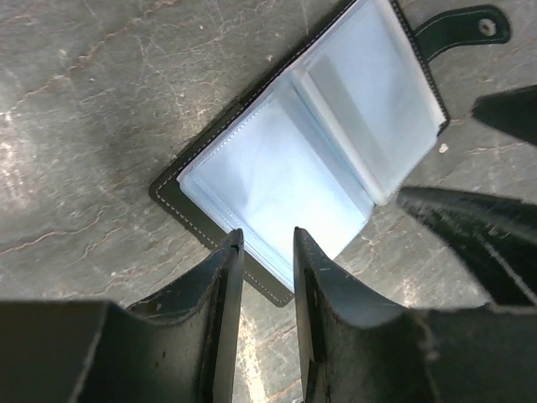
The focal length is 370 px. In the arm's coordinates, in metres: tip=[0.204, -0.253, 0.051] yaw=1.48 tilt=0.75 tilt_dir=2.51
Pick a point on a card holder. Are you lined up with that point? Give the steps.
Card holder: pixel (319, 145)
Where the gripper would land if lowered vertically: (238, 217)
Offset right in the picture: about 0.044 m
Offset up in the picture: about 0.033 m
Picture right, in the arm's axes = (cos(yaw), sin(yaw)) = (cos(1.48), sin(1.48)) = (0.091, 0.996)
Picture up, in the arm's axes = (-sin(yaw), cos(yaw)) = (-0.996, 0.091)
Move = offset right * picture right + offset up * picture up = 0.044 * (0.091, 0.996) + 0.033 * (-0.996, 0.091) = (-0.029, 0.047) m
New position = tip + move = (0.204, -0.253) + (-0.029, 0.047) = (0.175, -0.206) m
Distance to move = sqrt((-0.029)^2 + 0.047^2) = 0.055 m
Lined up (within 0.02 m)? 0.055 >= 0.02, so no
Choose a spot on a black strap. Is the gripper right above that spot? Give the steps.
Black strap: pixel (476, 25)
Where the gripper would land if lowered vertically: (238, 217)
Offset right in the picture: about 0.117 m
Offset up in the picture: about 0.092 m
Picture right, in the arm's axes = (cos(yaw), sin(yaw)) = (cos(1.48), sin(1.48)) = (0.091, 0.996)
Picture up, in the arm's axes = (-sin(yaw), cos(yaw)) = (-0.996, 0.091)
Move = offset right * picture right + offset up * picture up = 0.117 * (0.091, 0.996) + 0.092 * (-0.996, 0.091) = (-0.081, 0.125) m
New position = tip + move = (0.204, -0.253) + (-0.081, 0.125) = (0.123, -0.128) m
Distance to move = sqrt((-0.081)^2 + 0.125^2) = 0.149 m
Lined up (within 0.02 m)? 0.149 >= 0.02, so no
